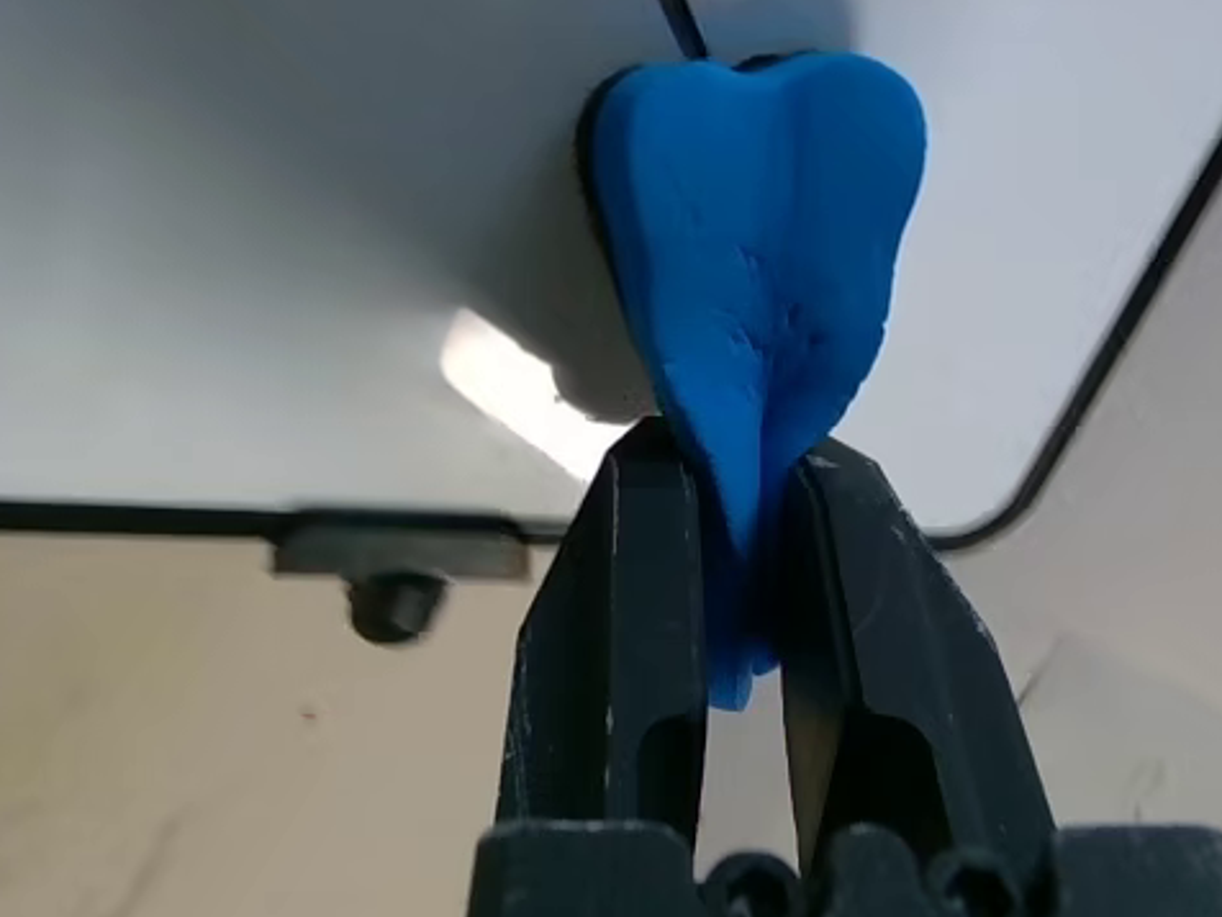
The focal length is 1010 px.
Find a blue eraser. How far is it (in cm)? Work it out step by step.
Position in the image: (753, 193)
Endpoints: (757, 70), (757, 671)
Apparent span = 671 - 70 = 601 px
Physical span ≈ 6.4 cm
Distance = focal length × physical span / apparent span = 1010 × 6.4 / 601 = 10.8 cm
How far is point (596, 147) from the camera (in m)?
0.101
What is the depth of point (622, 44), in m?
0.109
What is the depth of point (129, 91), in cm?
9.7
